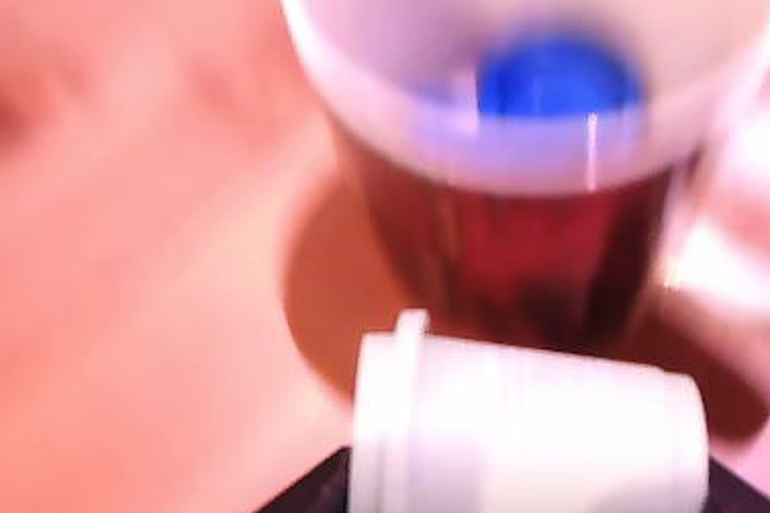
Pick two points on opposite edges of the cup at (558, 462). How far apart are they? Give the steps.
Actual size ≈ 4.2 cm
Edges: (351, 449), (708, 472)
Size in pixels = sqrt((708 - 351)^2 + (472 - 449)^2) = 358 px
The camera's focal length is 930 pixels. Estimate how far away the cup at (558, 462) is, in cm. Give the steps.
Depth = focal length * actual size / size in pixels = 930 * 4.2 / 358 = 10.9 cm
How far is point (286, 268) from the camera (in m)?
0.229
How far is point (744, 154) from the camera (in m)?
0.241
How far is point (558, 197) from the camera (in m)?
0.143
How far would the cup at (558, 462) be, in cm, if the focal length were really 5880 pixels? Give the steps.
Depth = focal length * actual size / size in pixels = 5880 * 4.2 / 358 = 69.0 cm
